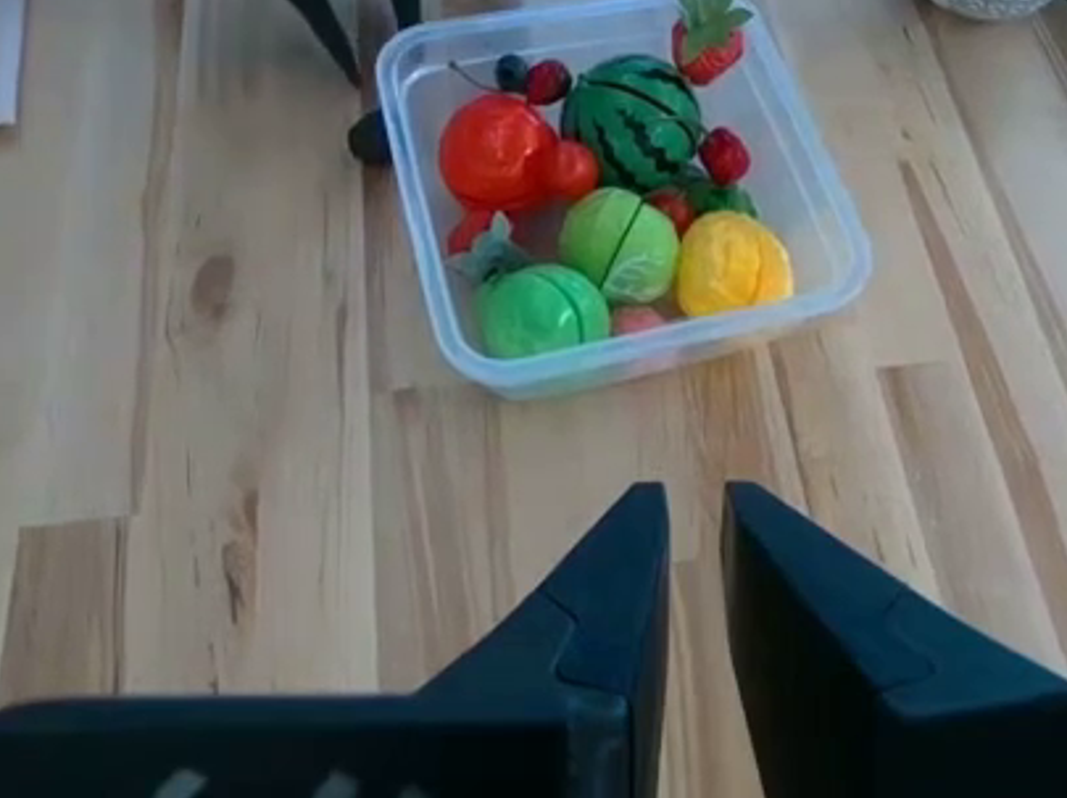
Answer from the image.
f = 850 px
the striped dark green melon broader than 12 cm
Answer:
No.
